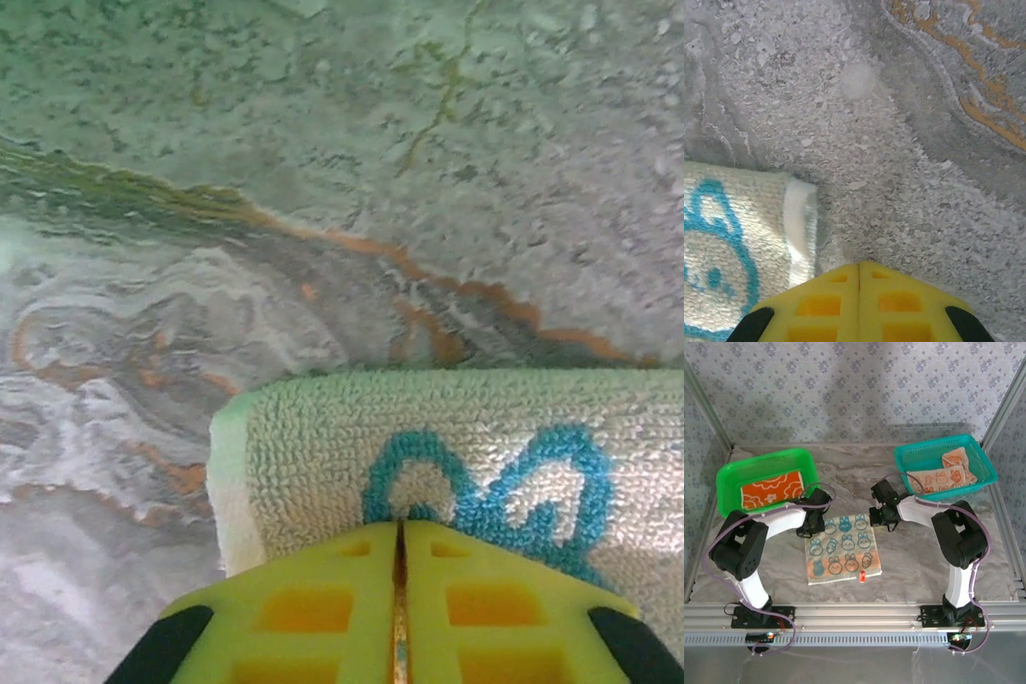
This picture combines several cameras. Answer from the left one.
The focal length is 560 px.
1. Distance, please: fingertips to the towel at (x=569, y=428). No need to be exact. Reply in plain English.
The distance from the fingertips to the towel at (x=569, y=428) is 3 cm.
